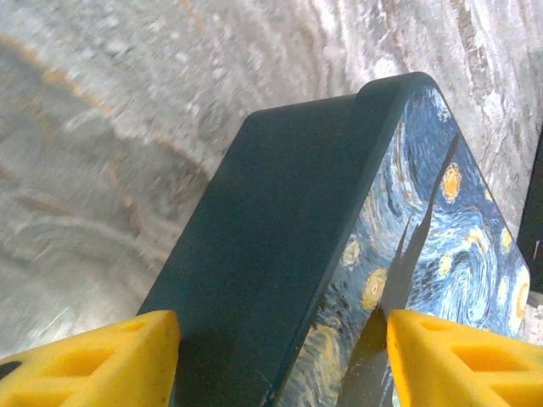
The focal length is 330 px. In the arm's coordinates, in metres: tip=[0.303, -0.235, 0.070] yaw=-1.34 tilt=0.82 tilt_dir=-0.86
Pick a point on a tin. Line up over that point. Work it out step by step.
Tin: pixel (288, 254)
Where the gripper would land: (276, 326)
Offset right in the image ≈ -0.003 m
Offset up in the image ≈ 0.023 m
Image right, in the arm's axes = (cos(yaw), sin(yaw)) = (cos(-1.34), sin(-1.34)) = (0.229, -0.973)
Image up, in the arm's axes = (-sin(yaw), cos(yaw)) = (0.973, 0.229)
Move = offset right * image right + offset up * image up = -0.003 * (0.229, -0.973) + 0.023 * (0.973, 0.229) = (0.022, 0.008) m
Goal = tip + move = (0.303, -0.235) + (0.022, 0.008) = (0.325, -0.227) m
Distance to move = sqrt(0.022^2 + 0.008^2) = 0.023 m
Lined up before the move (within 0.02 m)? 0.023 >= 0.02, so no
